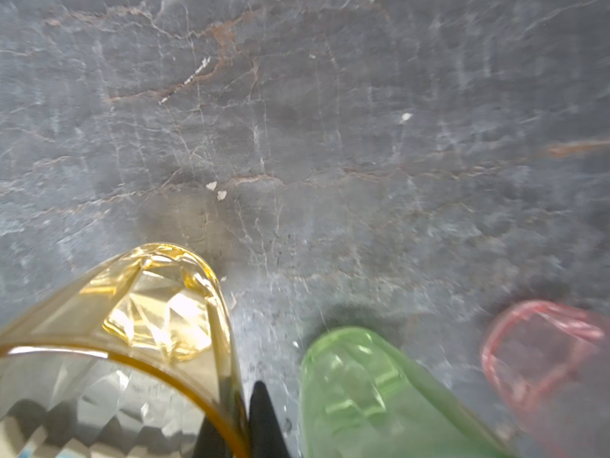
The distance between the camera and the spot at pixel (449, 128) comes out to 179 mm.
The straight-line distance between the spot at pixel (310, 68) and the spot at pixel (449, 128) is 80 mm.
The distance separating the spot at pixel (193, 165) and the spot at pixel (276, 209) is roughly 51 mm.
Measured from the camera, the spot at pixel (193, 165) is 156 mm away.
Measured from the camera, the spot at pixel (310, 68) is 159 mm away.
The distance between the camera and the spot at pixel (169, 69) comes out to 144 mm.
